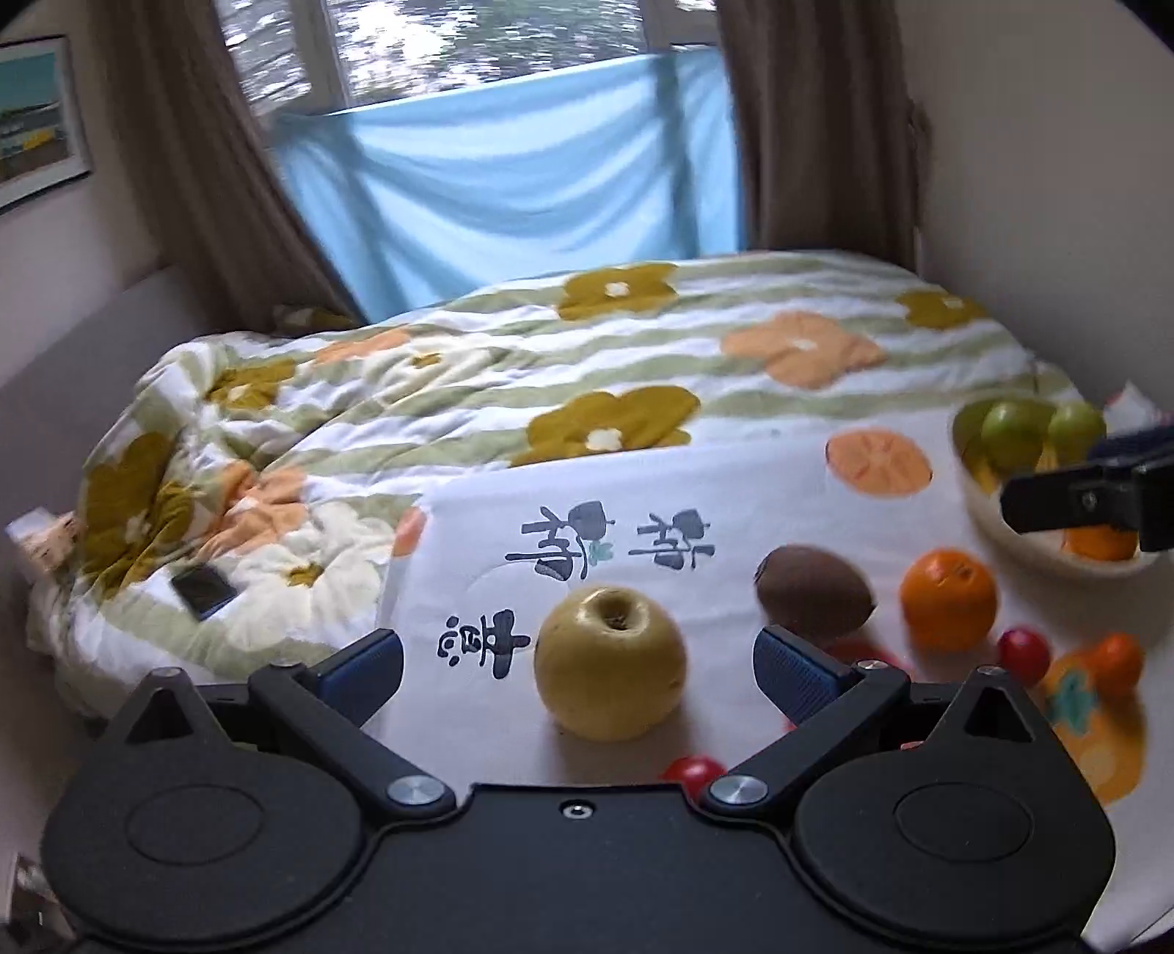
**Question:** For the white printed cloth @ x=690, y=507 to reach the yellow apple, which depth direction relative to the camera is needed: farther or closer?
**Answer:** Closer

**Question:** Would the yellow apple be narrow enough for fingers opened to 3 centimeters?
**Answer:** No

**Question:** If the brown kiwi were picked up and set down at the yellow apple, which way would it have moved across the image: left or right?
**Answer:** Left

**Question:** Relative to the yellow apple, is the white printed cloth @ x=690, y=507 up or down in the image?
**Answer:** Up

